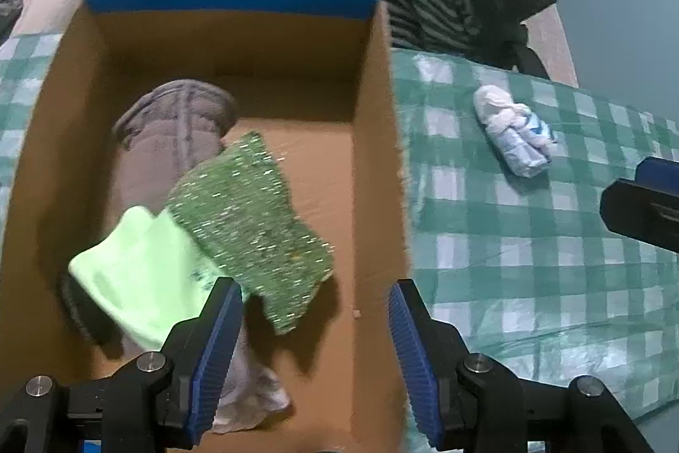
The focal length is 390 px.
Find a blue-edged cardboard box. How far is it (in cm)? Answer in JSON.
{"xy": [302, 59], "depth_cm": 31.5}
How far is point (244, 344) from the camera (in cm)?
20.2
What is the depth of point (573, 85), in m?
0.78
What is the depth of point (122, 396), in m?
0.07
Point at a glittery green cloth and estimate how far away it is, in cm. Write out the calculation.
Position in the image: (231, 200)
Edge pixels: (206, 161), (304, 312)
Size in pixels = sqrt((304 - 206)^2 + (312 - 161)^2) = 180 px
Real size ≈ 10.8 cm
Depth = focal length * real size / size in pixels = 390 * 10.8 / 180 = 23.4 cm
